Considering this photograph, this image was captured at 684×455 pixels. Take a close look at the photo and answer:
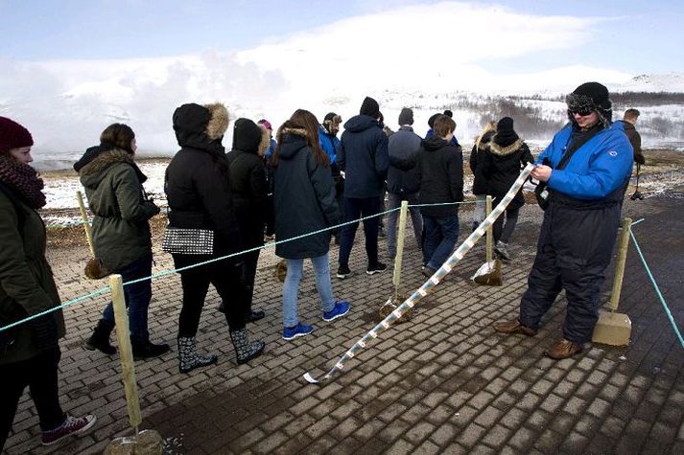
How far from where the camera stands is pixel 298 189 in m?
4.25

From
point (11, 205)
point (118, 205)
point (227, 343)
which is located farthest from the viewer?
point (227, 343)

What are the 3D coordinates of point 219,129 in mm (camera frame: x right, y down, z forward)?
(-972, -775, 3672)

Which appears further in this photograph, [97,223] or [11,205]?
[97,223]

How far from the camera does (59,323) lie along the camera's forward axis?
2961 mm

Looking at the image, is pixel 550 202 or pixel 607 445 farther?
pixel 550 202

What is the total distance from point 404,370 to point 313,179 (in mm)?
1857

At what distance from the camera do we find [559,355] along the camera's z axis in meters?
4.04

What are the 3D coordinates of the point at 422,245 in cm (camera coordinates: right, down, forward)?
(115, 26, 664)

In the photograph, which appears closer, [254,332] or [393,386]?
[393,386]

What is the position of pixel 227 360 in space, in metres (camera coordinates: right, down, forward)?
(-1.03, 1.20, 4.18)

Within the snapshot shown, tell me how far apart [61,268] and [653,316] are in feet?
26.3

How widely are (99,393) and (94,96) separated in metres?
57.8

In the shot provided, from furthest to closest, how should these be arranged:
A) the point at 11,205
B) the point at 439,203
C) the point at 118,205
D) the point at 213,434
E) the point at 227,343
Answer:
the point at 439,203 > the point at 227,343 > the point at 118,205 > the point at 213,434 > the point at 11,205

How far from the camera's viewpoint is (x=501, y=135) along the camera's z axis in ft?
21.0

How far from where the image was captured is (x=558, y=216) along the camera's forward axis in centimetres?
395

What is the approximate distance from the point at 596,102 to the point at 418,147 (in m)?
2.92

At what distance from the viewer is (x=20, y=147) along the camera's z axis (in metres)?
2.74

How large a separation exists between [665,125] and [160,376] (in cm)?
6961

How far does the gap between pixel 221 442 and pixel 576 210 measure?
10.6 feet

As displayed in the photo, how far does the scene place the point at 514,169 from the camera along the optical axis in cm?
661

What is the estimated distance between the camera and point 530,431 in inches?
123

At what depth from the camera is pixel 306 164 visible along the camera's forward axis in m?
4.21
